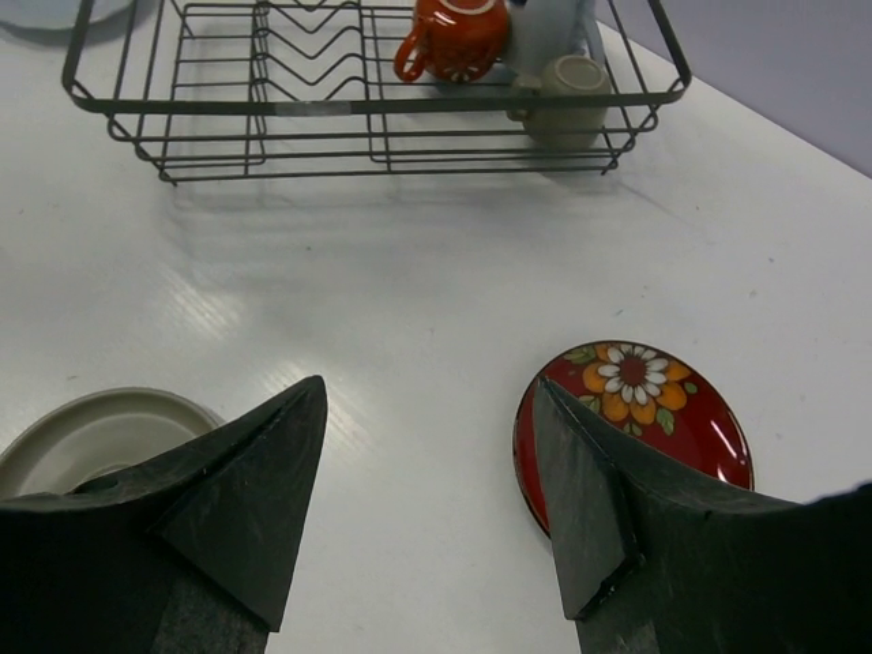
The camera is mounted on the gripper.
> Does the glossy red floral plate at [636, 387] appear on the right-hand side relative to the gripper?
yes
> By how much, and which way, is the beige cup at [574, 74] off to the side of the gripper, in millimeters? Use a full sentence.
The horizontal offset in the image from the tool tip to the beige cup at [574, 74] is 101 mm to the right.
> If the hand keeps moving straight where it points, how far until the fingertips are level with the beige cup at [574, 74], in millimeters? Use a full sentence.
Ignoring sideways offset, the beige cup at [574, 74] is ahead of the fingertips along the gripper's pointing direction by 333 mm.
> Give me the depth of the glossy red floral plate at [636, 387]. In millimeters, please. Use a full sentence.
The glossy red floral plate at [636, 387] appears at a camera distance of 377 mm.
